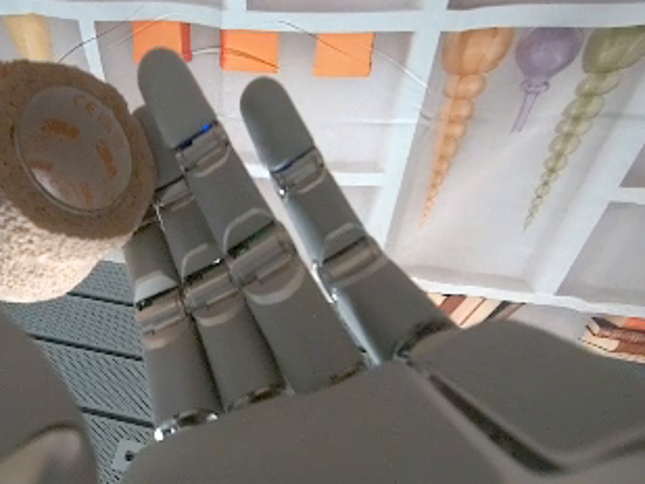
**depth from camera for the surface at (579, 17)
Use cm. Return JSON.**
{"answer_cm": 49.7}

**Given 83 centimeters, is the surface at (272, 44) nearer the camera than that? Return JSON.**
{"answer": true}

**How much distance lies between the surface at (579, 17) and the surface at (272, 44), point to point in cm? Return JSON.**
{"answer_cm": 26.6}

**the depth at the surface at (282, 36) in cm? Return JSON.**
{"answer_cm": 50.1}

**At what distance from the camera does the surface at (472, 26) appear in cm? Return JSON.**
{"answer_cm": 50.0}

